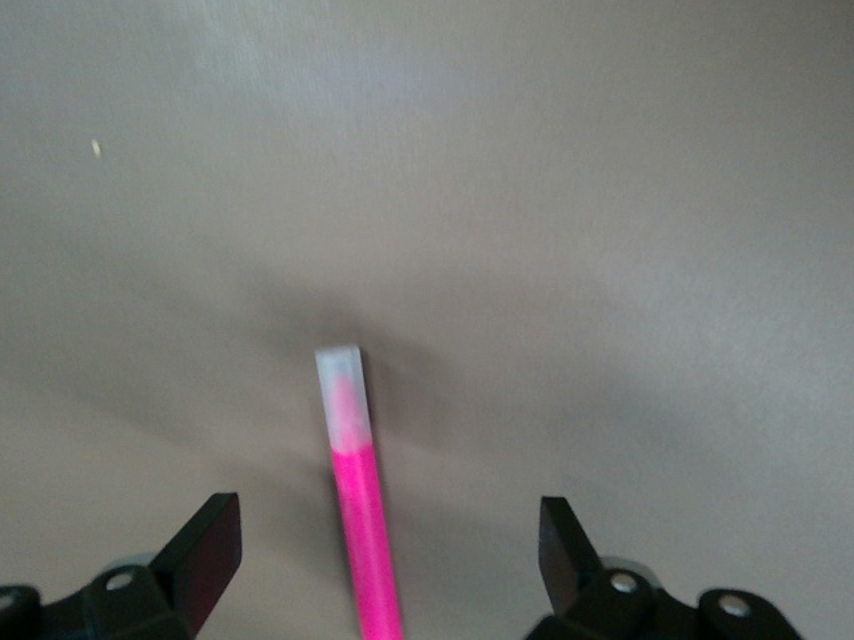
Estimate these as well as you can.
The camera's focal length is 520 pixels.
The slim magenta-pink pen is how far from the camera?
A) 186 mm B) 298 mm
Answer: A
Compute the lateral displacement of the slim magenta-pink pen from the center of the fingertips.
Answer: 15 mm to the left.
